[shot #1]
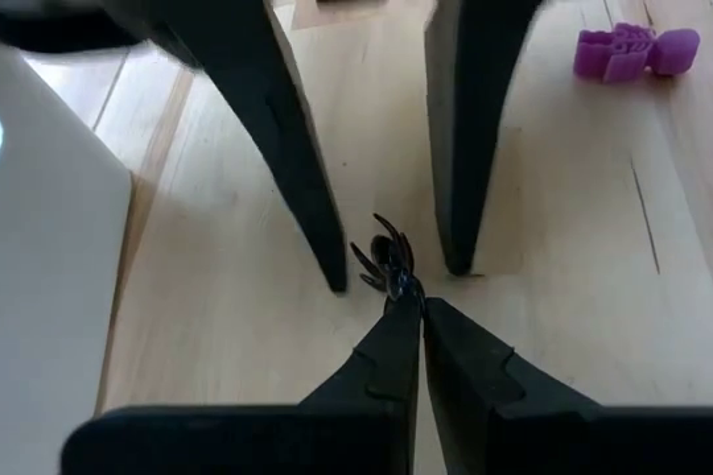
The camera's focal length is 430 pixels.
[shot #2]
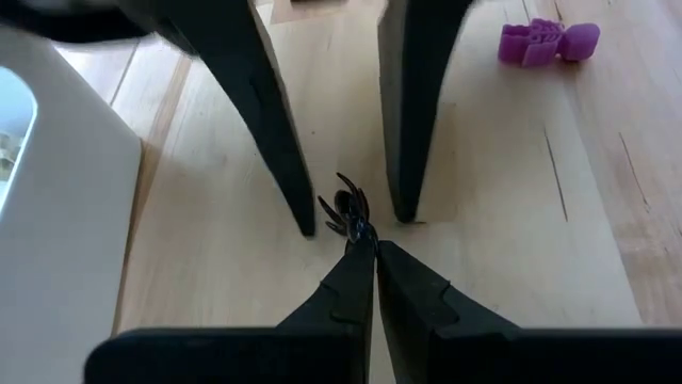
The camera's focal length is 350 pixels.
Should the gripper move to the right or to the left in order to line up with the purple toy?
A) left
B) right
B
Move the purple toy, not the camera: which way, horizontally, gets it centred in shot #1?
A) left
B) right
A
